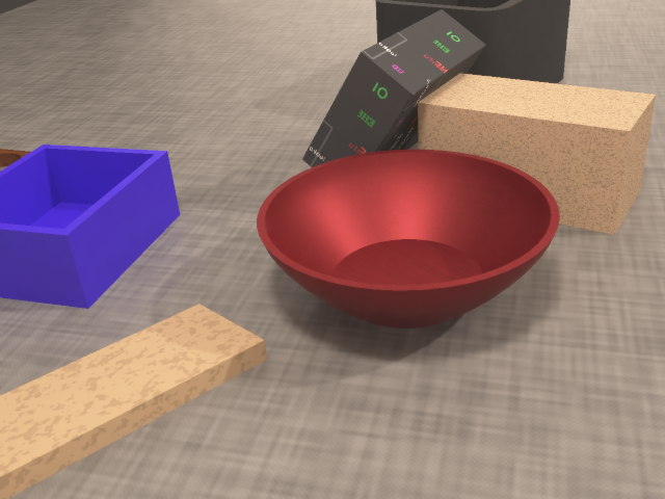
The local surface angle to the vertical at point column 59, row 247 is 0 deg.
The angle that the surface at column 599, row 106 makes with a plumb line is 90 deg.
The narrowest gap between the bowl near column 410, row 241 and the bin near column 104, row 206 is 7.7 cm.
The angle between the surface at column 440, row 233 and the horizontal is 44 deg.
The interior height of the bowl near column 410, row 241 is 3.5 cm.
